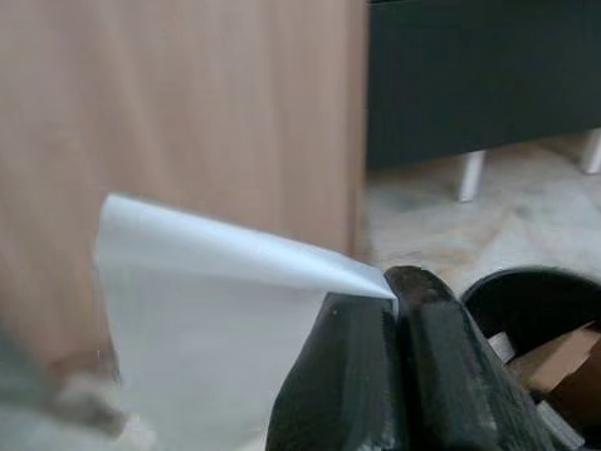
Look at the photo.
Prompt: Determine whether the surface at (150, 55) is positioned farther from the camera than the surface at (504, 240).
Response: no

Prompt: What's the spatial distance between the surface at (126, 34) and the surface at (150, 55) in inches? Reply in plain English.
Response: About 1.2 inches, straight-line.

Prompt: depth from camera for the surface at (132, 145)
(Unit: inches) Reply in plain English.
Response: 25.2 inches, roughly.

